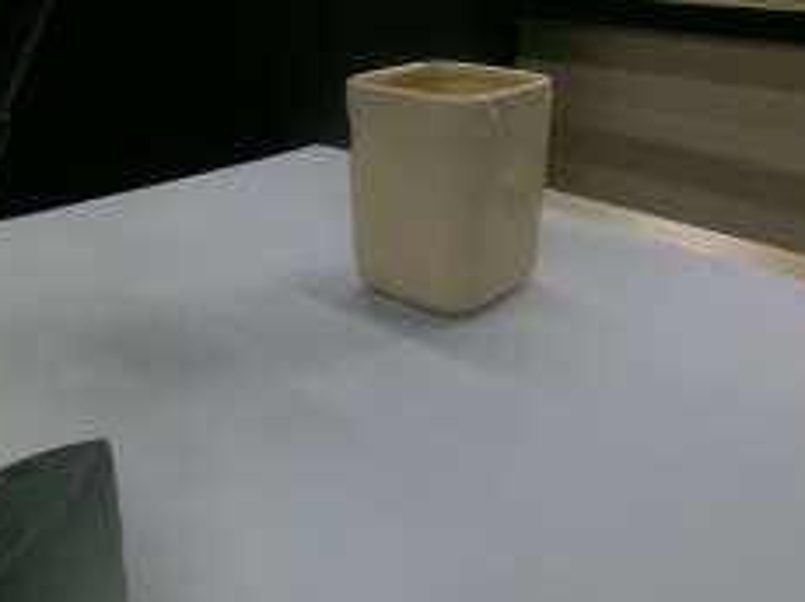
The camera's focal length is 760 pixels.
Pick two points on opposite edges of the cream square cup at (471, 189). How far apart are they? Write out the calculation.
Actual size ≈ 9.7 cm
Edge pixels: (351, 189), (544, 189)
Size in the image = 544 − 351 = 193 px
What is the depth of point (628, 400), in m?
0.325
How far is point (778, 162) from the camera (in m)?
1.385
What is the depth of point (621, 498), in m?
0.271
